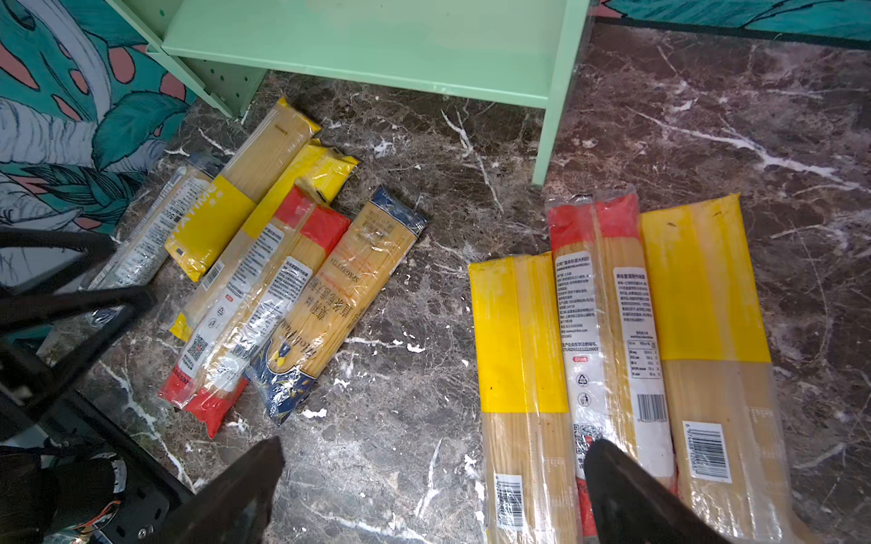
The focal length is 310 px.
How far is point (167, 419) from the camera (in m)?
0.391
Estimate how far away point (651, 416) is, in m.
0.252
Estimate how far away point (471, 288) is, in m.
0.324
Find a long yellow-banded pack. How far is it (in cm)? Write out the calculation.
Position in the image: (222, 208)
Edge pixels: (178, 264), (299, 112)
Apparent span = √((299 − 178)² + (264 − 112)²) = 194 px
True span ≈ 25.9 cm
Depth = focal length × true span ÷ apparent span = 310 × 25.9 ÷ 194 = 41.4 cm
